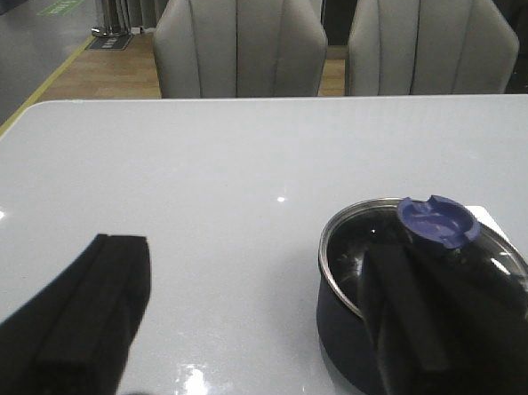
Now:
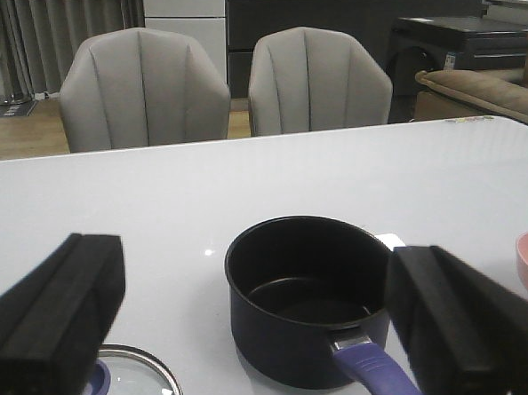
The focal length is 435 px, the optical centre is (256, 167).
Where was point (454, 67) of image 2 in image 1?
out of view
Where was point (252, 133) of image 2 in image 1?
[347, 87]
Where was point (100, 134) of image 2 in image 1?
[190, 77]
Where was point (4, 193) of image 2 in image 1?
[98, 134]
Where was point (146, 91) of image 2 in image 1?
[239, 35]
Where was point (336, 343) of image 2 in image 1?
hidden
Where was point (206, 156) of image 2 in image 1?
[298, 114]
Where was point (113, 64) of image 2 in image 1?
[208, 4]
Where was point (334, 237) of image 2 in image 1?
hidden
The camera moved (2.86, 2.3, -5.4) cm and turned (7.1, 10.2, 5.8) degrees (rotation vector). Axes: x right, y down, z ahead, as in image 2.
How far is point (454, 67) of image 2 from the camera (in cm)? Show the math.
Same point in image 1: out of view, so can't triangulate
Estimated depth ≈ 199.2 cm
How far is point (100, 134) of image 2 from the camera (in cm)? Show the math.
Same point in image 1: (190, 77)
Lens distortion: small
Corrected for the turn = (190, 77) rotated by (-7.1, -10.2, -5.8) degrees = (103, 141)
Shift in y = 141 − 134 = 7 px, too small to triangulate
Estimated depth ≈ 127.8 cm
